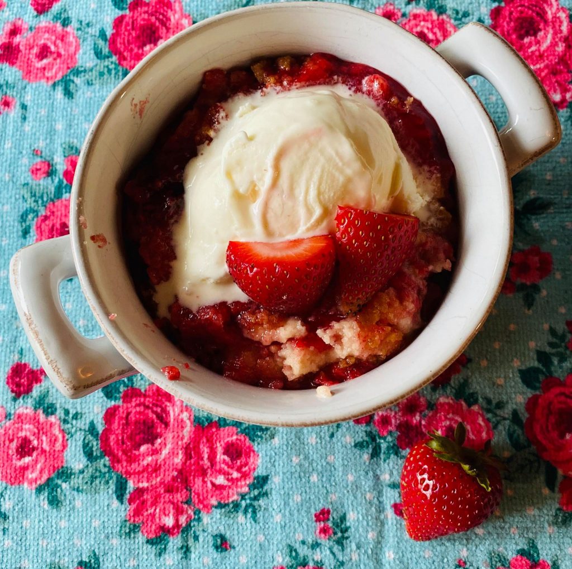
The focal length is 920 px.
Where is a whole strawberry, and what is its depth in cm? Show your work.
Position in the image: (448, 487)
Edges: (408, 532), (487, 441)
Apparent size = sqrt((487 - 408)^2 + (532 - 441)^2) = 121 px
Actual size: about 3.8 cm
Distance from the camera = focal length * actual size / apparent size = 920 * 3.8 / 121 = 28.9 cm
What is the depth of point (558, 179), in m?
0.31
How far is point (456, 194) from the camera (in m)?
0.28
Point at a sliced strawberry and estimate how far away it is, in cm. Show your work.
Position in the image: (282, 270)
Edges: (229, 270), (333, 271)
Apparent size = sqrt((333 - 229)^2 + (271 - 270)^2) = 104 px
Actual size: about 2.9 cm
Distance from the camera = focal length * actual size / apparent size = 920 * 2.9 / 104 = 25.7 cm
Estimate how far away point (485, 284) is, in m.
0.25
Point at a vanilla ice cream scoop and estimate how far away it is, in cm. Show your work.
Position in the image: (281, 181)
Edges: (156, 294), (382, 116)
Apparent size = sqrt((382 - 156)^2 + (294 - 116)^2) = 288 px
Actual size: about 8.2 cm
Distance from the camera = focal length * actual size / apparent size = 920 * 8.2 / 288 = 26.2 cm
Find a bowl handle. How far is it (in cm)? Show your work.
Position in the image: (54, 324)
Edges: (24, 246), (92, 390)
Apparent size = sqrt((92 - 24)^2 + (390 - 246)^2) = 159 px
Actual size: about 4.4 cm
Distance from the camera = focal length * actual size / apparent size = 920 * 4.4 / 159 = 25.5 cm
